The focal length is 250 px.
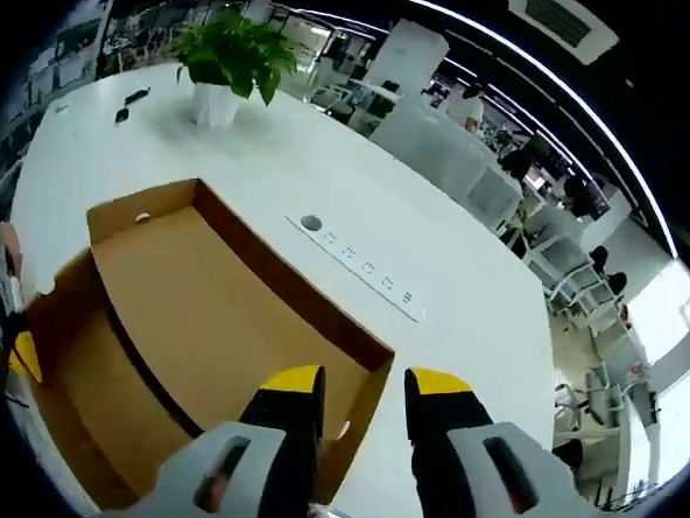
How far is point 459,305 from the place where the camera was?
452 mm

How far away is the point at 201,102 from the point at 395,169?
64.6 centimetres

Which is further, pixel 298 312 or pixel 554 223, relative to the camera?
pixel 554 223

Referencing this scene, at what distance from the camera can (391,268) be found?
440 mm

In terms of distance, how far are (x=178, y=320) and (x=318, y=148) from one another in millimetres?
617

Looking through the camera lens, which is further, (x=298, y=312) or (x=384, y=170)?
(x=384, y=170)

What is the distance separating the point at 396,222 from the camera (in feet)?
1.83

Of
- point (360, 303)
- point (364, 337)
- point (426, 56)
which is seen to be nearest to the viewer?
point (364, 337)

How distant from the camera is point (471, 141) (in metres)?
0.79

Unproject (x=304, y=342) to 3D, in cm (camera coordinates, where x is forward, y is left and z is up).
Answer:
(22.2, 3.9, -7.9)

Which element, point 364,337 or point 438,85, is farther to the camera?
point 438,85

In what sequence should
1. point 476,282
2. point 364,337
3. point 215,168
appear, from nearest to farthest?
point 364,337 → point 215,168 → point 476,282

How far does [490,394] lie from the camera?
32.5cm

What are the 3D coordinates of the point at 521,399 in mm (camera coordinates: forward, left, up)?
(337, -351, -287)

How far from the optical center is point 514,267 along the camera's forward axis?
2.322ft

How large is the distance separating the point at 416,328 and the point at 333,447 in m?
0.25

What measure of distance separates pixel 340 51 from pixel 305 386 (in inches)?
224.64

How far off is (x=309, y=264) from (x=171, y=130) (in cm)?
53.3

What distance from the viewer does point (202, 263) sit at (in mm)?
219

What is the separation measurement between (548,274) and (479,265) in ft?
5.06

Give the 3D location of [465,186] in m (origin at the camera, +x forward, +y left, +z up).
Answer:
(0.844, -0.468, 0.285)

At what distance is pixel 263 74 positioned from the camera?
1.472ft

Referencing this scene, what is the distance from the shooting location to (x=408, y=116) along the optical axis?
850 mm
